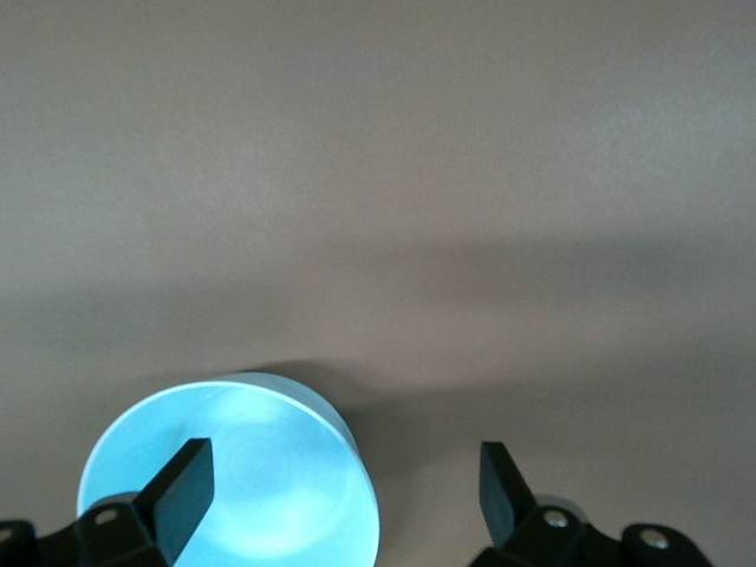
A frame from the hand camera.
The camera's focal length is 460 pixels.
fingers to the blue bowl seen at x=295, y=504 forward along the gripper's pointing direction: 5 cm
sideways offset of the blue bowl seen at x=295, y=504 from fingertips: left 3 cm
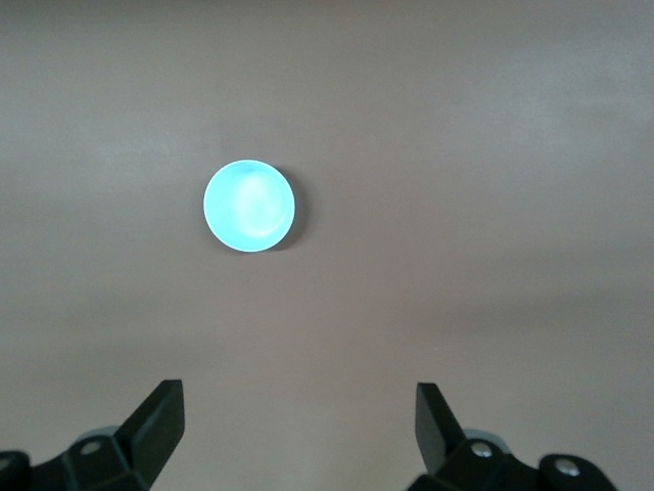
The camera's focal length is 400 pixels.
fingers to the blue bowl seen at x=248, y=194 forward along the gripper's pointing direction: 40 cm
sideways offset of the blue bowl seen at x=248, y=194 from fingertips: left 10 cm
